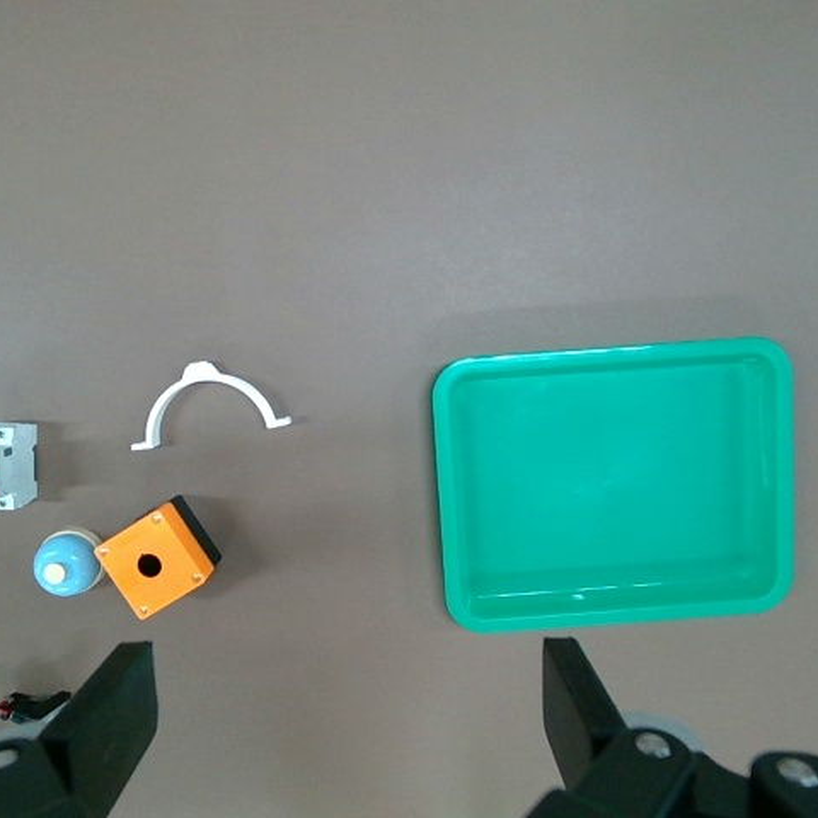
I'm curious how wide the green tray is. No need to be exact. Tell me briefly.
Width-wise, the green tray comes in at 34cm.
